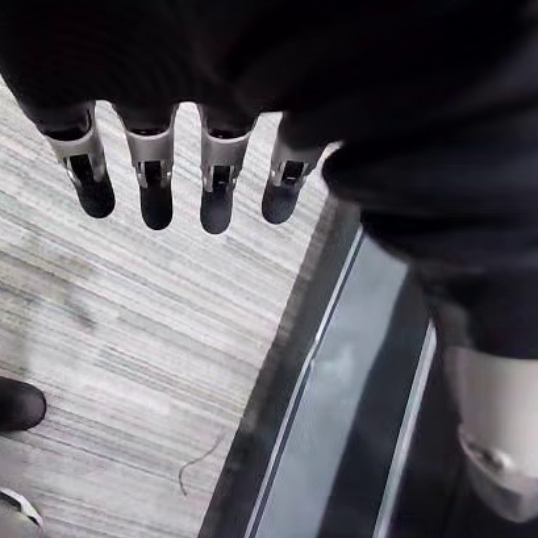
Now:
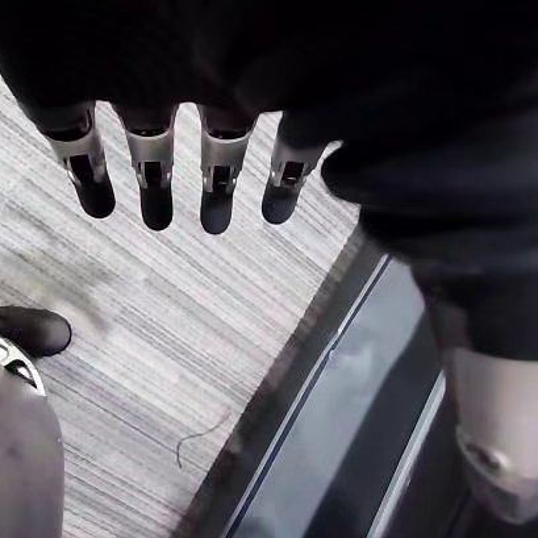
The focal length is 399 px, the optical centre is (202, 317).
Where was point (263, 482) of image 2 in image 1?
[268, 501]
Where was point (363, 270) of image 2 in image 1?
[332, 268]
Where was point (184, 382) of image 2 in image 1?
[175, 411]
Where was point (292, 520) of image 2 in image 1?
[301, 531]
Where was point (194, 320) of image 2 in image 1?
[173, 348]
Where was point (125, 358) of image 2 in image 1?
[112, 400]
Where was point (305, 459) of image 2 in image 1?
[304, 470]
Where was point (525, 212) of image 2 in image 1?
on the gripper
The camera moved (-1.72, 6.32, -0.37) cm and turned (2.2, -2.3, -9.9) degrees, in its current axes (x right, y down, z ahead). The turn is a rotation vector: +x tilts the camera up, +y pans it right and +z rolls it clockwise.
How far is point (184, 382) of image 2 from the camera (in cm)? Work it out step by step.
In image 1: (175, 411)
Lens distortion: small
Corrected for the turn = (175, 411) rotated by (-2.2, 2.3, 9.9) degrees = (174, 422)
Shift in y = 422 - 382 = 40 px
Pixels from centre = 422 - 317 = 105 px
Depth = (focal length * move down - pixels from centre * move ahead) / shift = (399 * 6.32 - 105 * (-0.37)) / 40 = (2521.68 - (-38.85)) / 40 = 2560.53 / 40 = 64.0 cm
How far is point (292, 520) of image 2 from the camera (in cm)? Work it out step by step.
In image 1: (301, 531)
Lens distortion: small
Corrected for the turn = (301, 531) rotated by (-2.2, 2.3, 9.9) degrees = (280, 569)
Shift in y = 569 - 520 = 49 px
Pixels from centre = 569 - 317 = 252 px
Depth = (focal length * move down - pixels from centre * move ahead) / shift = (399 * 6.32 - 252 * (-0.37)) / 49 = (2521.68 - (-93.24)) / 49 = 2614.92 / 49 = 53.4 cm
